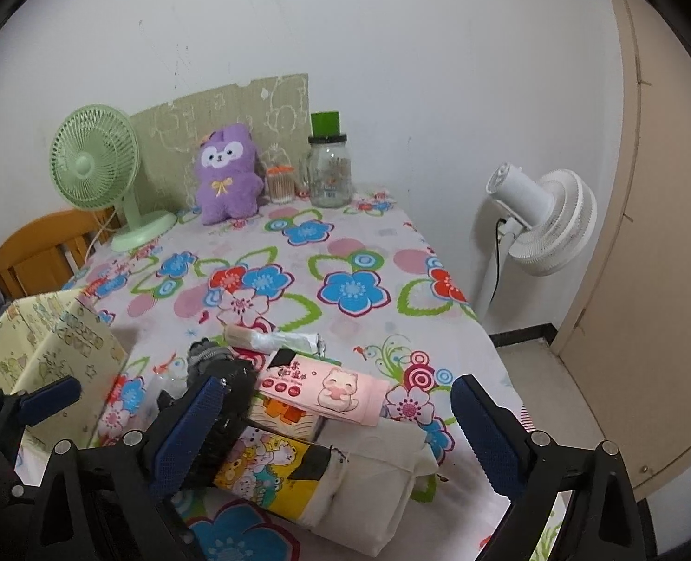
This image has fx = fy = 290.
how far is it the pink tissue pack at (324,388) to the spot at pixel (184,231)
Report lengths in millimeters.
about 489 millimeters
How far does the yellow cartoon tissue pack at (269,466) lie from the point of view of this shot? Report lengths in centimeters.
about 13.6 centimeters
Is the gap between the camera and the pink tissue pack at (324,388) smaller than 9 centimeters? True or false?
false
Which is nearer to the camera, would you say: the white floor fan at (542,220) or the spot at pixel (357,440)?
the spot at pixel (357,440)
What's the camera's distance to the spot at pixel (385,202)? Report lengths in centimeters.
about 56.2 centimeters
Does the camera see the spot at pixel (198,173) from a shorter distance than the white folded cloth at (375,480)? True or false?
false
